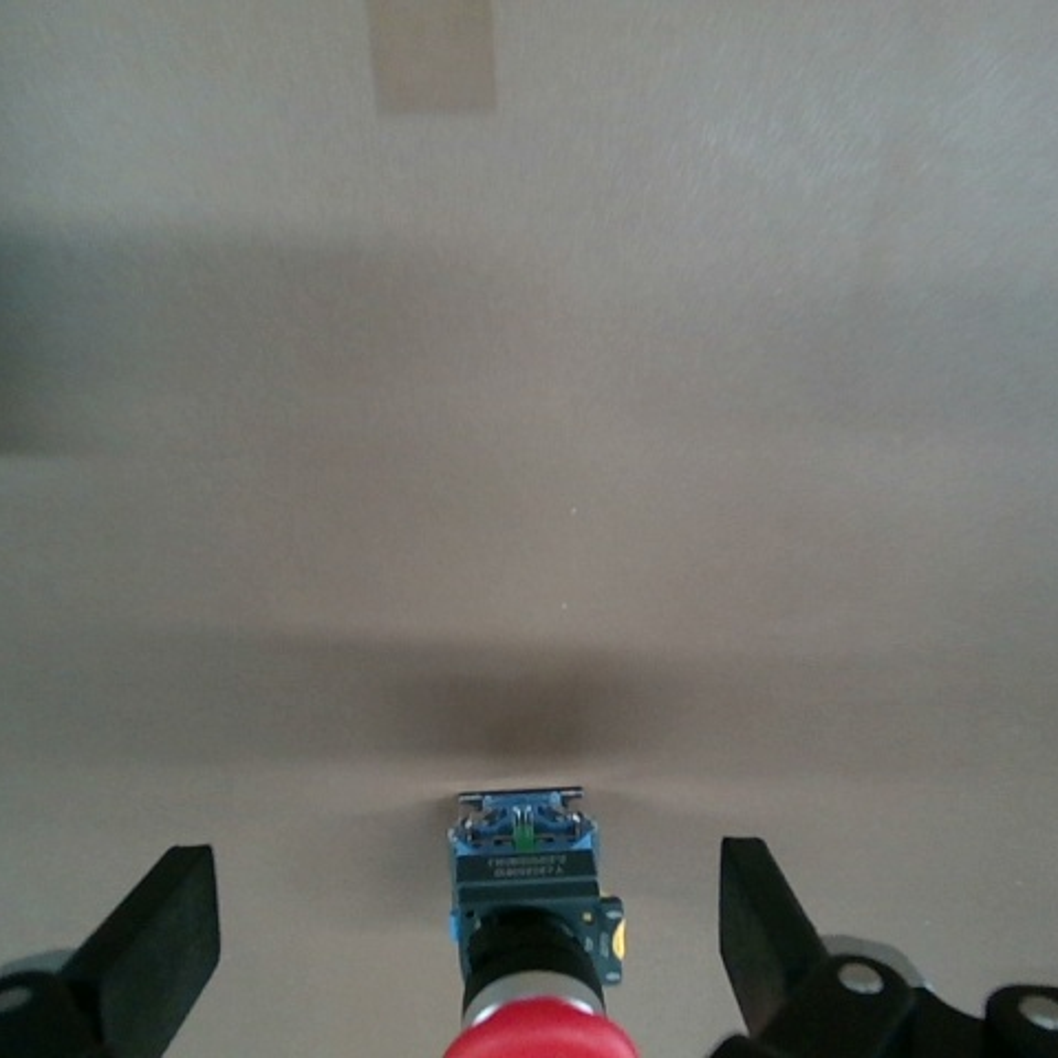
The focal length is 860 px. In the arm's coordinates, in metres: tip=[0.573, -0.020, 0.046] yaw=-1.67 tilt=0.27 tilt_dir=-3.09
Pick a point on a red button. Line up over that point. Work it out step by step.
Red button: at (527, 895)
Going straight down, the gripper lands at: (476, 709)
Offset right in the picture: about 0.011 m
Offset up in the picture: about -0.025 m
Picture right, in the arm's axes = (cos(yaw), sin(yaw)) = (cos(-1.67), sin(-1.67)) = (-0.099, -0.995)
Picture up, in the arm's axes = (-sin(yaw), cos(yaw)) = (0.995, -0.099)
Move = offset right * picture right + offset up * picture up = 0.011 * (-0.099, -0.995) + (-0.025) * (0.995, -0.099) = (-0.026, -0.008) m
New position = tip + move = (0.573, -0.020) + (-0.026, -0.008) = (0.547, -0.028) m
Distance to move = sqrt((-0.026)^2 + (-0.008)^2) = 0.027 m
Already lined up (within 0.02 m)? 0.027 >= 0.02, so no
